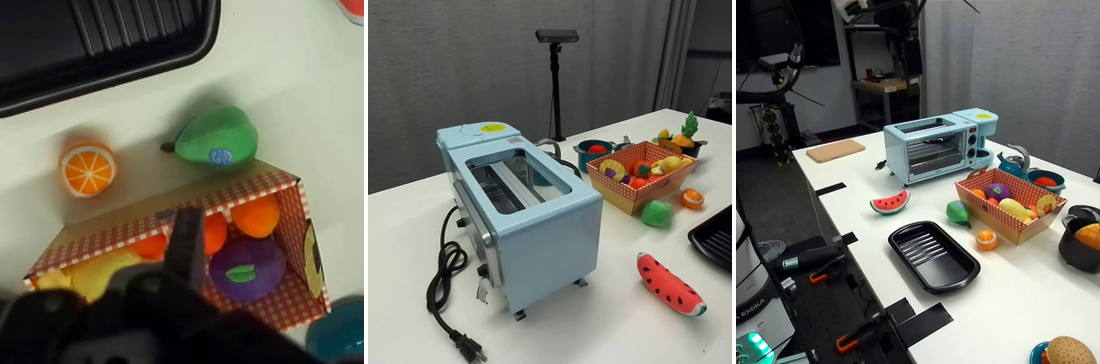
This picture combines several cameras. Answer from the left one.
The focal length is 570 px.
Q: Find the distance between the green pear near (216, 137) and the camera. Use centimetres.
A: roughly 54.2 cm
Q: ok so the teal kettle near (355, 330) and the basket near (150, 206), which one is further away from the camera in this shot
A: the teal kettle
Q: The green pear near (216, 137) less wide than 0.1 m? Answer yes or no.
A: yes
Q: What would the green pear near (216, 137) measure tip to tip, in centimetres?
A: roughly 8.3 cm
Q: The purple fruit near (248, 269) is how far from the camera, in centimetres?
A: roughly 60.5 cm
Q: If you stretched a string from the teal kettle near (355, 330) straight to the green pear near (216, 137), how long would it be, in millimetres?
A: roughly 355 mm
